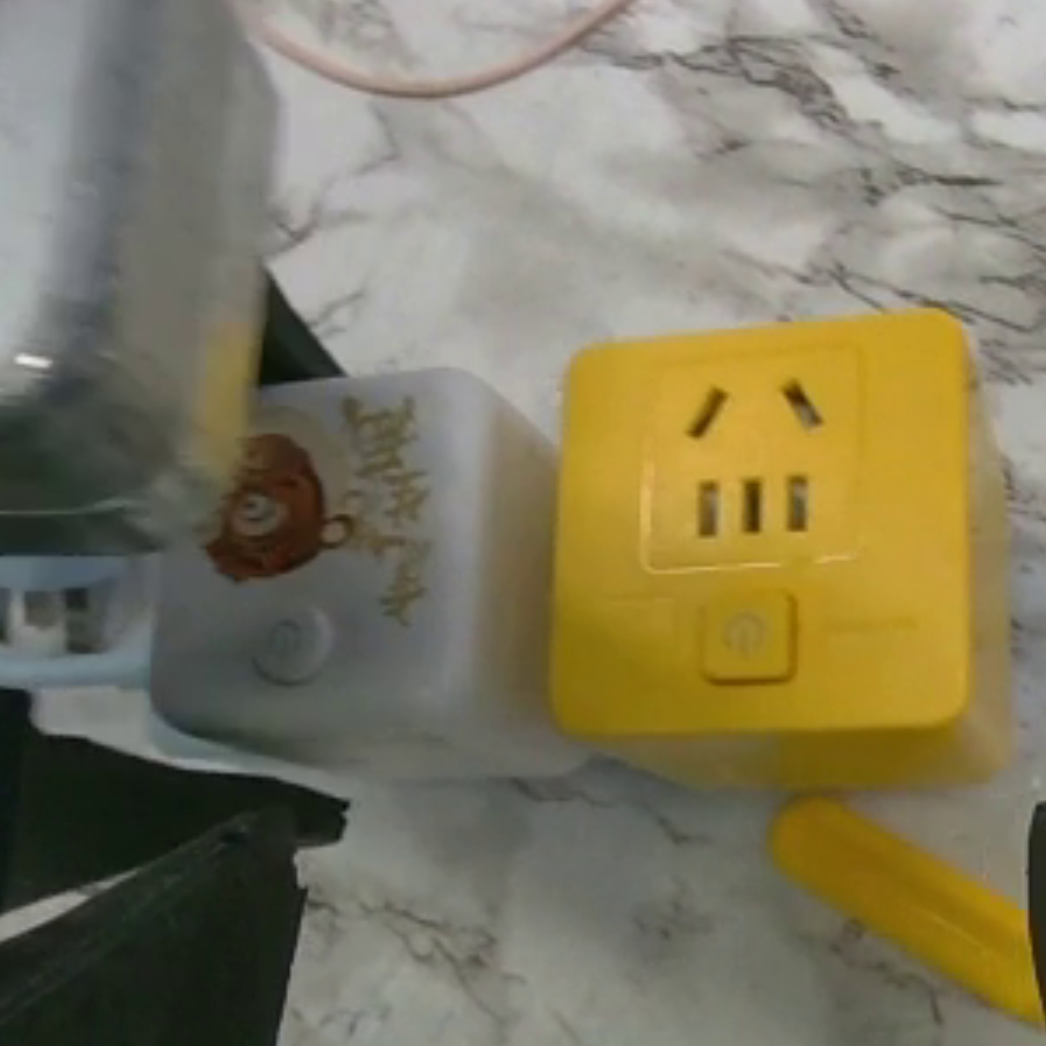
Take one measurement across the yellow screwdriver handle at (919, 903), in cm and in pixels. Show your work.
True span: about 1.8 cm
Edges: (894, 944), (946, 861)
Span in the image = sqrt((946 - 894)^2 + (944 - 861)^2) = 98 px
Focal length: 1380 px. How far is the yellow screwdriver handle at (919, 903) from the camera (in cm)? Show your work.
Depth = focal length * true span / span in the image = 1380 * 1.8 / 98 = 25.3 cm
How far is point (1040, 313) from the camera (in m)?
0.274
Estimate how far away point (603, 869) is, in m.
0.275
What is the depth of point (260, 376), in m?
0.224
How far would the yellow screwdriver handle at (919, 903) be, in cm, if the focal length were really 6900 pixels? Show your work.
Depth = focal length * true span / span in the image = 6900 * 1.8 / 98 = 126.7 cm
